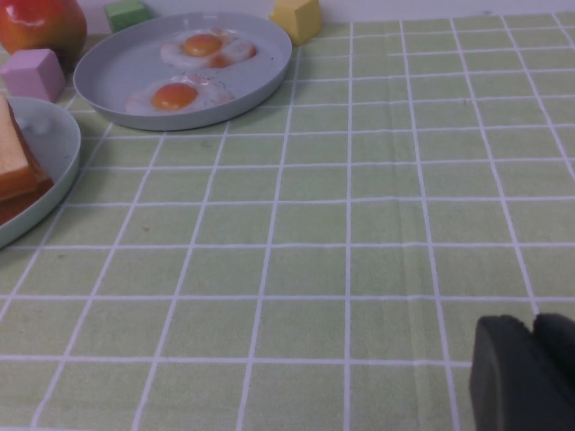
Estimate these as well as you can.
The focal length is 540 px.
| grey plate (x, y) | (114, 66) |
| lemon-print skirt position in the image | No lemon-print skirt visible |
